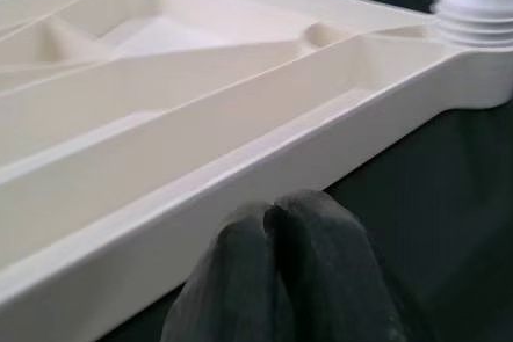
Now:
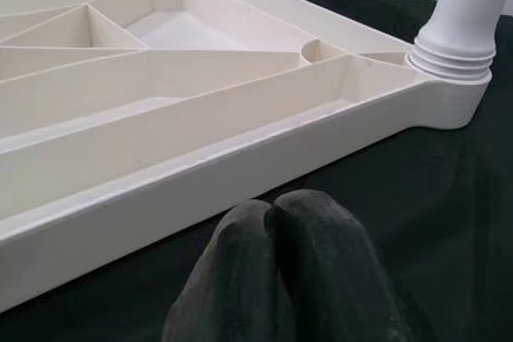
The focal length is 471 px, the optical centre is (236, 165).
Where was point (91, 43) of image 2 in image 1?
[54, 59]
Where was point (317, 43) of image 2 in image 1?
[318, 27]
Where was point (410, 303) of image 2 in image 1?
on the gripper
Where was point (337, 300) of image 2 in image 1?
on the gripper
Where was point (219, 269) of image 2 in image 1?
on the gripper
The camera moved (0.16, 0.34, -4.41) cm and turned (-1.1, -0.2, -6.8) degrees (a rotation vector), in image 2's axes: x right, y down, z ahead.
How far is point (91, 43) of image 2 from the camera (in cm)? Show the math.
Match in image 1: (54, 59)
Lens distortion: small
Corrected for the turn = (54, 59) rotated by (1.1, 0.2, 6.8) degrees = (69, 29)
Shift in x = 69 - 91 = -22 px
Pixels from centre = 69 - 236 = -167 px
Depth = (focal length * move right - pixels from centre * move ahead) / shift = (471 * 0.16 - (-167) * (-4.41)) / (-22) = (75.36 - 736.47) / (-22) = -661.11 / (-22) = 30.1 cm
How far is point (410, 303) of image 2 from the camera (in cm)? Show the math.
Match in image 1: it moves with the camera, so can't triangulate
Estimated depth: about 6.6 cm
